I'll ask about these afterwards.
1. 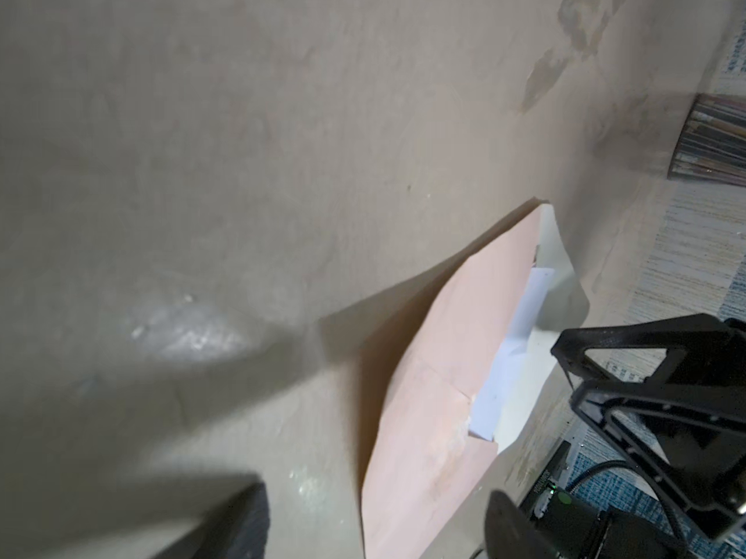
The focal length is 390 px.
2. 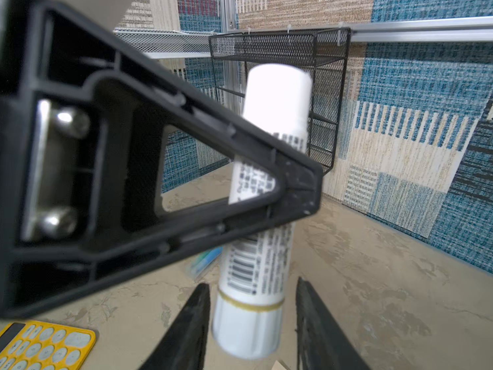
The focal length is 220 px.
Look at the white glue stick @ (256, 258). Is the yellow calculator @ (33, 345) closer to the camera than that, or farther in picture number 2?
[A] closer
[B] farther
B
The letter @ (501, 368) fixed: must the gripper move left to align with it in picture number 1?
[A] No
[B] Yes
A
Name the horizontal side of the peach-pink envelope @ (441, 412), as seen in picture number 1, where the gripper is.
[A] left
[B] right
A
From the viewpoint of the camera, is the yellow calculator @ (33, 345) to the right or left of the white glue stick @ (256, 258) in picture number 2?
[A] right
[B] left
B
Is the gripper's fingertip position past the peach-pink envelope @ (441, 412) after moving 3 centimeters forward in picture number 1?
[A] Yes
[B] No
B
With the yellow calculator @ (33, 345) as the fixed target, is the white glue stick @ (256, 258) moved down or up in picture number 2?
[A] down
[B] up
A
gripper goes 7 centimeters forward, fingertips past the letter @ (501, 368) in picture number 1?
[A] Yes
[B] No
B
